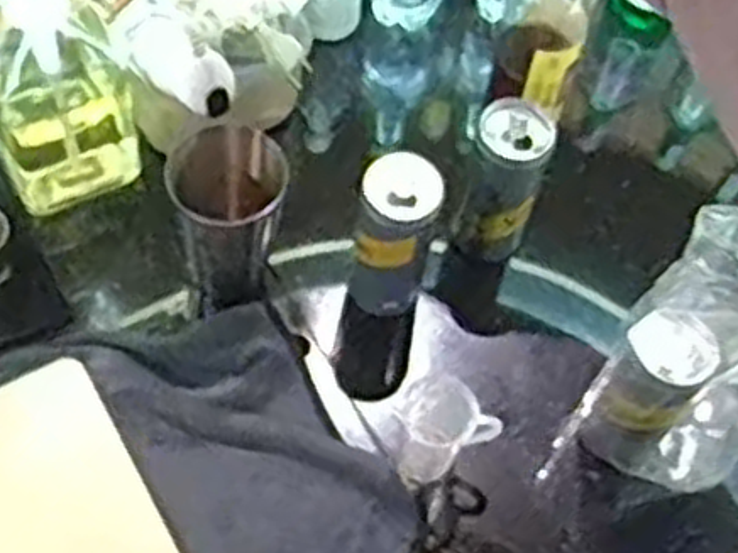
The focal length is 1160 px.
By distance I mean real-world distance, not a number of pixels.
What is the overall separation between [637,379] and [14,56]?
18.62 inches

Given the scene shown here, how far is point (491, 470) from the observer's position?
82.5cm

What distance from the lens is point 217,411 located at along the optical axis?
82.9cm

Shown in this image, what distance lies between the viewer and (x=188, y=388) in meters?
0.834

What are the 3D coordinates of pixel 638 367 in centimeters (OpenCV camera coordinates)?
(16.6, 5.7, 73.0)

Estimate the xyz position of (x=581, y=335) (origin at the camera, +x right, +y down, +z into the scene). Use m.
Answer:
(0.215, 0.060, 1.196)

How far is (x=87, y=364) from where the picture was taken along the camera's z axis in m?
0.828

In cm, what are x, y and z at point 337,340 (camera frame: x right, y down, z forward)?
(-2.5, 4.8, 86.2)

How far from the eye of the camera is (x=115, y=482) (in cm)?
79.0

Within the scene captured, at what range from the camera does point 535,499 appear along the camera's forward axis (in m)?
0.819

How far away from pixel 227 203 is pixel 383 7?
300 mm

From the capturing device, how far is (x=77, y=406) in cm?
81.6

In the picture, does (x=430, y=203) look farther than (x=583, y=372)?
No

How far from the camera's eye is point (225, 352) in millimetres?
845

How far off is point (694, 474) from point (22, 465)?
0.469 meters

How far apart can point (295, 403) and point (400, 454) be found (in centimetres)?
8.4

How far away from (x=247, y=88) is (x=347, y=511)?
33.1 cm

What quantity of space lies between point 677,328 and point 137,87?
41.5cm

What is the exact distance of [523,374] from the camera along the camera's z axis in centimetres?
86.2
